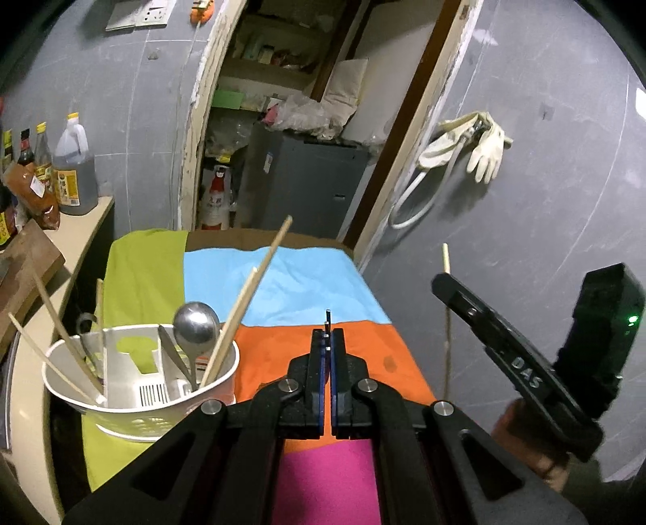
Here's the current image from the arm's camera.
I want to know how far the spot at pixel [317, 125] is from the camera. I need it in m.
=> About 1.023 m.
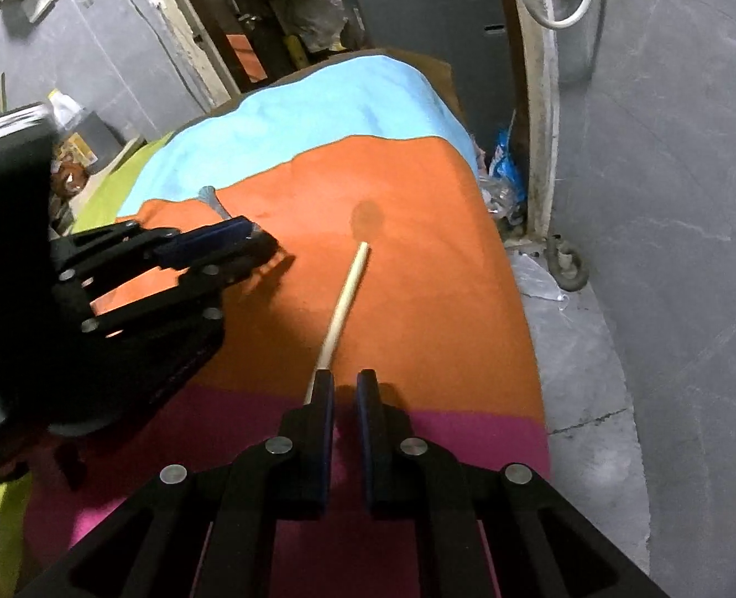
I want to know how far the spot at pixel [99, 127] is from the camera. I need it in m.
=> About 0.512 m.
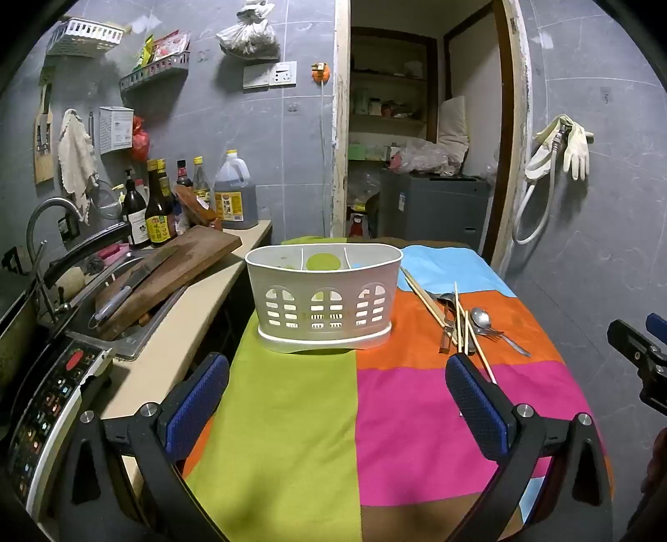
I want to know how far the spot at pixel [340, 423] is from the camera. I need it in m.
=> About 0.233 m.
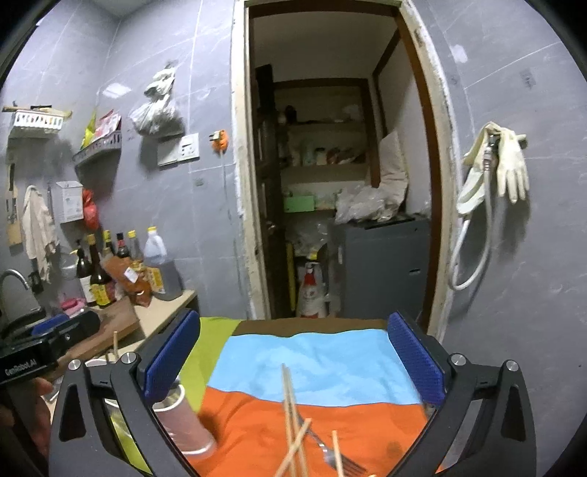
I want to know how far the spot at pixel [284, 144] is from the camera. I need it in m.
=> About 1.781 m.
